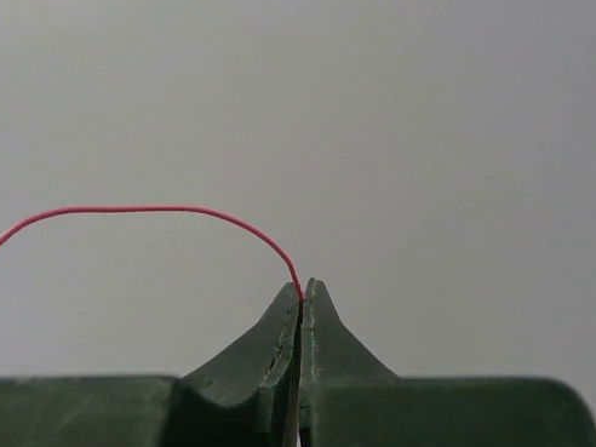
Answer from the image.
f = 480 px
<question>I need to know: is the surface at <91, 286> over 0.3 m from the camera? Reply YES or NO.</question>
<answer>YES</answer>
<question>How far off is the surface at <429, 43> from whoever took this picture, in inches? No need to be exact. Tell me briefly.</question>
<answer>The surface at <429, 43> has a depth from the camera of 13 in.</answer>
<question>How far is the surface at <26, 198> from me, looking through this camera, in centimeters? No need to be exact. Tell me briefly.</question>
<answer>The distance from the camera to the surface at <26, 198> is 55 cm.</answer>
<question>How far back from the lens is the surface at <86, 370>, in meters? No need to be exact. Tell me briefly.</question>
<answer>The surface at <86, 370> sits 0.57 m from the camera.</answer>
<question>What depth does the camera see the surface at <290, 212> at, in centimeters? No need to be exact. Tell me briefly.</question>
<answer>The range from the camera to the surface at <290, 212> is 41 cm.</answer>
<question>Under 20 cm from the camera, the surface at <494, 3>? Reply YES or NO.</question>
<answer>NO</answer>
